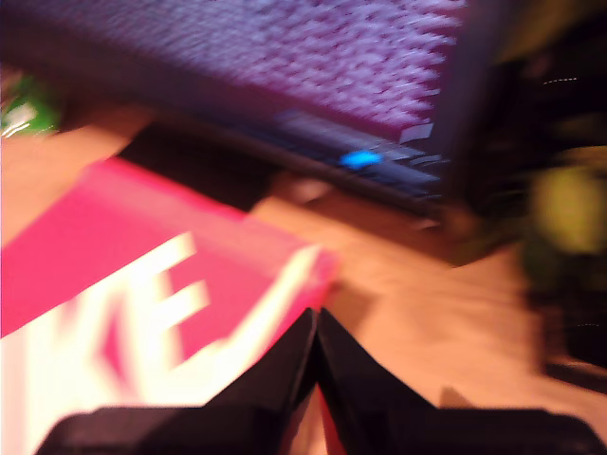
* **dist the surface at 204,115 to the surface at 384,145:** 15 centimetres
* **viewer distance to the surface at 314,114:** 32 centimetres
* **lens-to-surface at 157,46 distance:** 33 centimetres
